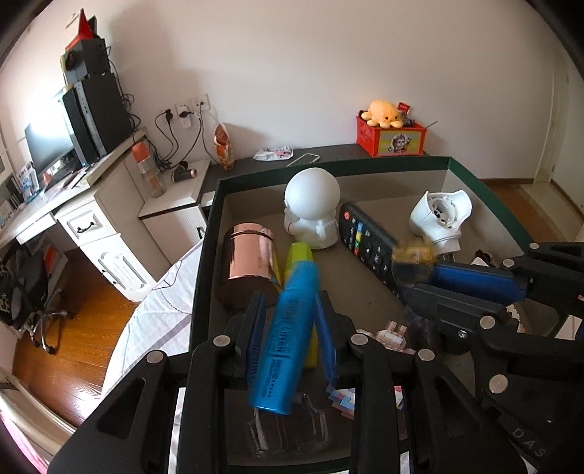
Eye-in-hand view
Of the surface at (449, 296) and the surface at (268, 238), the one sitting further away is the surface at (268, 238).
Relative to the camera, the surface at (381, 110) sits at a depth of 83.7 centimetres.
The surface at (301, 72) appears at a camera distance of 83.9 centimetres.
The camera is separated from the surface at (378, 145) by 93.6 centimetres.
Out of the surface at (252, 64) and the surface at (311, 132), the one further from the camera is the surface at (311, 132).
In the real scene, the surface at (268, 238) and the surface at (252, 64) are separated by 101.4 centimetres, point to point.
